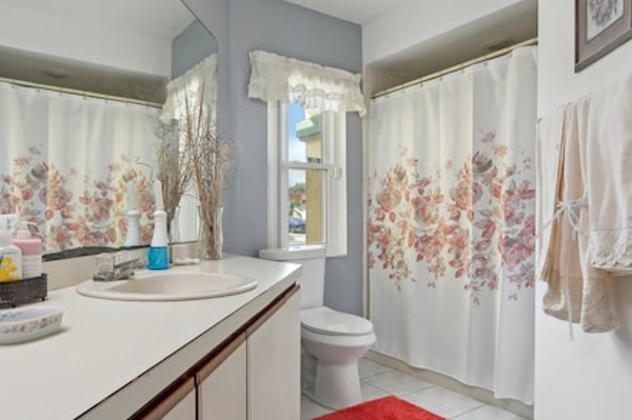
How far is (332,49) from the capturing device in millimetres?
2954

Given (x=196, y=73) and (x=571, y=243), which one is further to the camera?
(x=196, y=73)

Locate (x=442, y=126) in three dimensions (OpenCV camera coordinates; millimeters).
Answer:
(731, -485, 2615)

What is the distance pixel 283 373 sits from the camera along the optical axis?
1.47m

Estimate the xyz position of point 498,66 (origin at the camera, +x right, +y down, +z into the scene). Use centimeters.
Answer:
(94, -74, 233)

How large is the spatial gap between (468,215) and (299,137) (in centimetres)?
114

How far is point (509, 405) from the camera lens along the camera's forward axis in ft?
7.65

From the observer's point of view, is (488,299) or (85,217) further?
(488,299)

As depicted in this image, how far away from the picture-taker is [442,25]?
2.59 meters

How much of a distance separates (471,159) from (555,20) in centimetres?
98

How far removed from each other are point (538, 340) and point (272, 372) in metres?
1.00

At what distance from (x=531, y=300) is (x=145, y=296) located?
190cm

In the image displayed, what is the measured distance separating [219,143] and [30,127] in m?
1.06

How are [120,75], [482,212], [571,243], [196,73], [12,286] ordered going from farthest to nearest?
[482,212]
[196,73]
[120,75]
[571,243]
[12,286]

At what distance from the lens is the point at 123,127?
154 centimetres

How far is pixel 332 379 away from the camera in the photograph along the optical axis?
233 centimetres

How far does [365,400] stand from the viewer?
2.40 m

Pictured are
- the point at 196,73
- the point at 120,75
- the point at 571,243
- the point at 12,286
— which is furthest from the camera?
the point at 196,73

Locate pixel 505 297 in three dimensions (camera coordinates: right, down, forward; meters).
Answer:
(0.96, 0.45, 2.30)

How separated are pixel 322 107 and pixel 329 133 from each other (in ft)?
0.63

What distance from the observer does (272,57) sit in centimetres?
264

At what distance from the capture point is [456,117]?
2558mm
